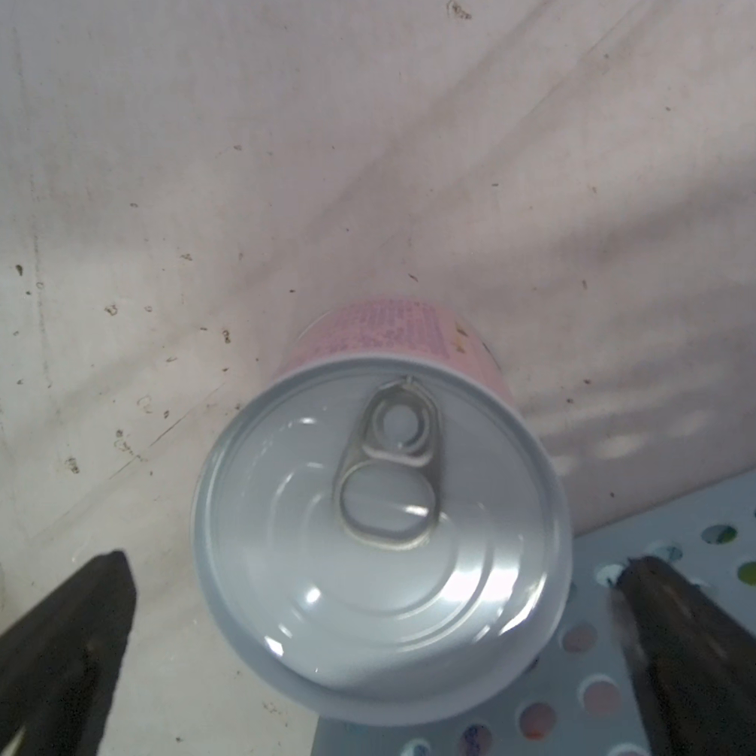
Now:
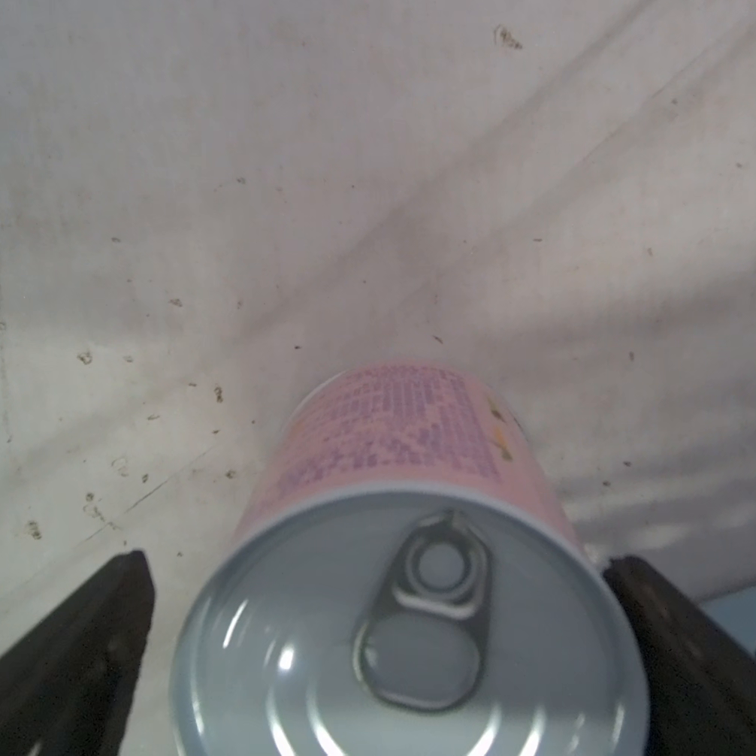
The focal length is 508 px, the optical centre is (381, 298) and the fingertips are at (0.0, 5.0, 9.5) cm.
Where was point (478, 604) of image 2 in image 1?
[432, 454]
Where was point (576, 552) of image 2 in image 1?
[507, 406]
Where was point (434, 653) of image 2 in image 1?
[399, 497]
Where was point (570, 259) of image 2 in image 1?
[524, 200]
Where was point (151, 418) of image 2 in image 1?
[169, 361]
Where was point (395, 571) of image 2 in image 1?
[363, 431]
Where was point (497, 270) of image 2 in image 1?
[462, 214]
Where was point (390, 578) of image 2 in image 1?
[359, 437]
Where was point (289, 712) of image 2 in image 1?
[286, 553]
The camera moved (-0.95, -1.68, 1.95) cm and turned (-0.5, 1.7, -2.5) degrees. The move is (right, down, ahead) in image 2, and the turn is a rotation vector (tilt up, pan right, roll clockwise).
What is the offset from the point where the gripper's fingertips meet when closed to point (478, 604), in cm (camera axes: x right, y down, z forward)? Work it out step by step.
Same point in image 1: (432, 454)
Lens distortion: small
Without the rotation = (432, 454) rotated by (0.5, -1.7, 2.5) degrees = (410, 451)
Disparity in y = 451 − 604 = -153 px
Pixels from centre = 451 − 298 = 153 px
Depth = (focal length × move down − pixels from centre × move ahead) / disparity = (508 × (-1.68) − 153 × 1.95) / (-153) = (-853.44 − 298.35) / (-153) = -1151.79 / (-153) = 7.5 cm
Right of the camera ≈ 1.4 cm
Down from the camera ≈ 4.3 cm
From the fingertips = (right, down, depth) − fingertips = (1.4, 4.3, 7.5) − (0.0, 5.0, 9.5) = (1.4, -0.7, -2.0) cm
Between the fingers? maybe
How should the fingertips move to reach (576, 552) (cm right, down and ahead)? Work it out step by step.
Same point in image 1: (507, 406)
Lens distortion: small
Without the rotation = (507, 406) rotated by (0.5, -1.7, 2.5) degrees = (486, 406)
Disparity in y = 406 − 552 = -146 px
Pixels from centre = 406 − 298 = 108 px
Depth = (focal length × move down − pixels from centre × move ahead) / disparity = (508 × (-1.68) − 108 × 1.95) / (-146) = (-853.44 − 210.6) / (-146) = -1064.04 / (-146) = 7.3 cm
Right of the camera ≈ 2.8 cm
Down from the camera ≈ 3.4 cm
From the fingertips = (right, down, depth) − fingertips = (2.8, 3.4, 7.3) − (0.0, 5.0, 9.5) = (2.8, -1.6, -2.2) cm
Between the fingers? no
